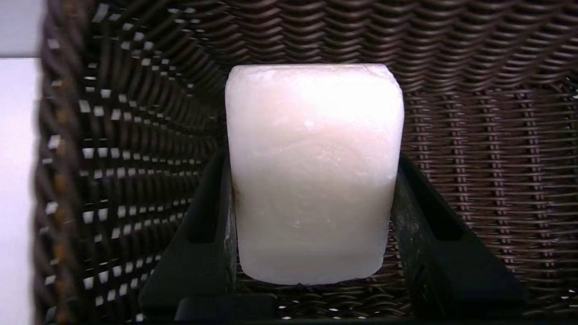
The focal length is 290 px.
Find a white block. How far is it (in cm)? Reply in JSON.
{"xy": [311, 171], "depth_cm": 10.4}
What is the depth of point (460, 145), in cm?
19.4
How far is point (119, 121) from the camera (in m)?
0.118
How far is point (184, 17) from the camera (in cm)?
13.1
